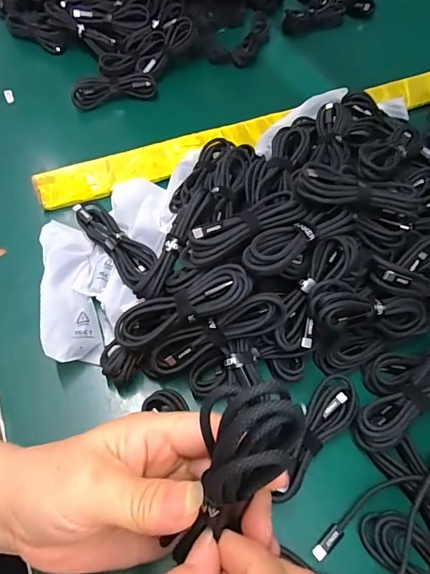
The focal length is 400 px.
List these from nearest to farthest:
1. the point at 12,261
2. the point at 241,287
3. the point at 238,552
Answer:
the point at 238,552 → the point at 241,287 → the point at 12,261

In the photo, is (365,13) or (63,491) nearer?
(63,491)

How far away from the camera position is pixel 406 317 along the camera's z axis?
352 millimetres

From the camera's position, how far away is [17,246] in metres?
0.43

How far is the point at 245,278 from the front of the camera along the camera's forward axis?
0.30 m

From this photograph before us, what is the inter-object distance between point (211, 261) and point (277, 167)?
131 mm

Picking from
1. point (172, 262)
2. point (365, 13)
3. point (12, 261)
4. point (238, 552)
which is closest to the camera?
point (238, 552)

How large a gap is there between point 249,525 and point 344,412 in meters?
0.18

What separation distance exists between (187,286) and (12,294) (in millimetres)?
193

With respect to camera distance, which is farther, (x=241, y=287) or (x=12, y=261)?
(x=12, y=261)

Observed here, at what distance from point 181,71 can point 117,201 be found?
0.28 meters

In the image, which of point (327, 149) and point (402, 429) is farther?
point (327, 149)

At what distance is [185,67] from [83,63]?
0.491ft

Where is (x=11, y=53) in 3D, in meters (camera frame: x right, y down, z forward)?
(-0.310, -0.355, 0.613)

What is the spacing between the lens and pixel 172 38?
22.73 inches

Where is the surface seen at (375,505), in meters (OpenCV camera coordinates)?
(0.120, 0.164, 0.302)

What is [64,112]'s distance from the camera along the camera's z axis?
546mm

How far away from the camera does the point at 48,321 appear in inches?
13.43

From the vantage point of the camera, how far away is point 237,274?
1.000 ft

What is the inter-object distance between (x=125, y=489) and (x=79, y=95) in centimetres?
52.6

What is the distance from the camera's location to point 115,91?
0.54 meters

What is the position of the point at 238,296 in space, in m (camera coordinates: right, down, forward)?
(0.018, 0.007, 0.298)

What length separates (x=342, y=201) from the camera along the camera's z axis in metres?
0.33
